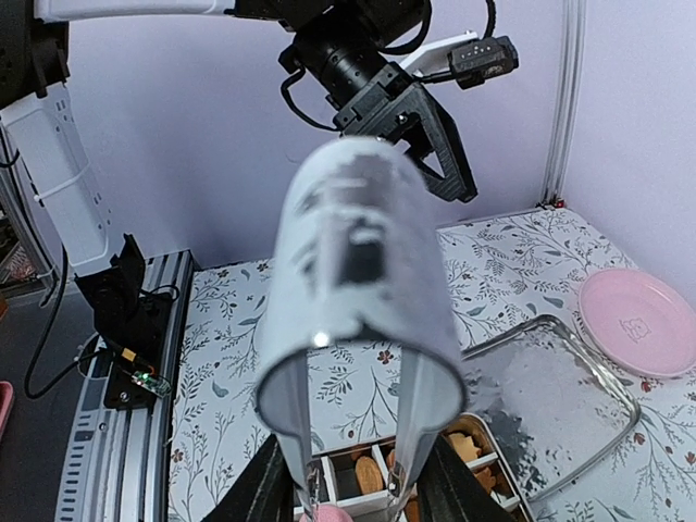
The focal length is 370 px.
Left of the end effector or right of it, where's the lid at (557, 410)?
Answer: In this image, the lid at (557, 410) sits on the gripper's right.
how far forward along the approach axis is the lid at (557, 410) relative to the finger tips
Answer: The remaining forward travel before the fingers are even with the lid at (557, 410) is 16.0 cm.
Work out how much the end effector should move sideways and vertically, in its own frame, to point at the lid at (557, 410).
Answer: The in-plane displacement from the gripper axis to the lid at (557, 410) amounts to 21.6 cm to the right and 19.2 cm down.
